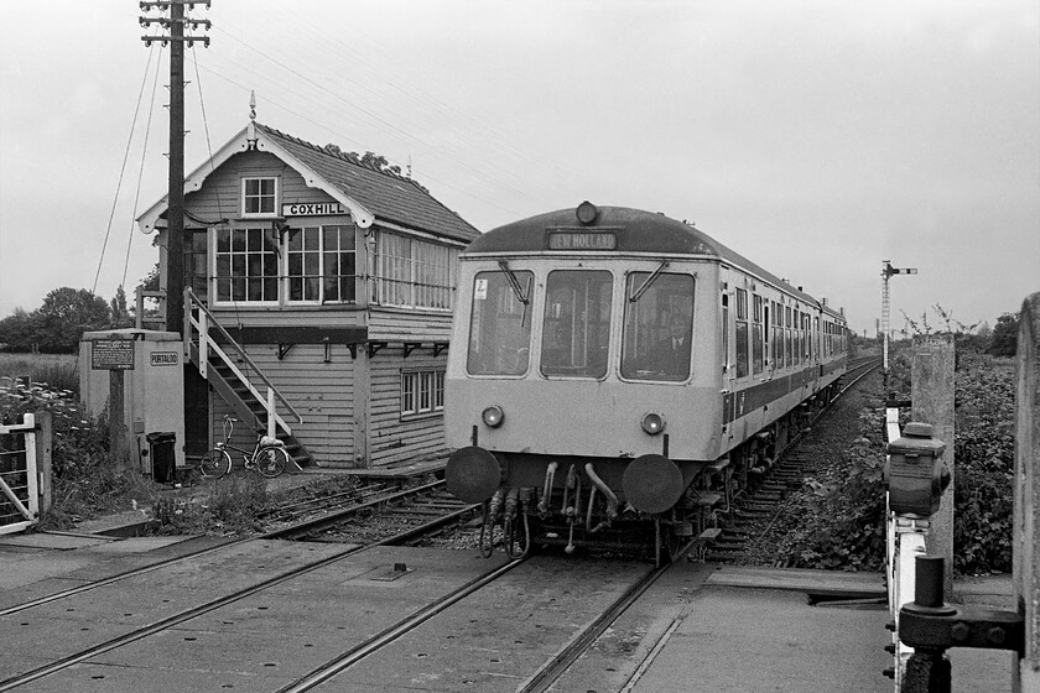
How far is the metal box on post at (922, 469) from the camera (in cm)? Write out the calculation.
Edges: (918, 422), (918, 517)
Real size ≈ 34.8 cm
Size in pixels = 517 - 422 = 95 px
Focal length ≈ 1150 px
Distance from the camera = focal length × real size / size in pixels = 1150 × 34.8 / 95 = 421.3 cm
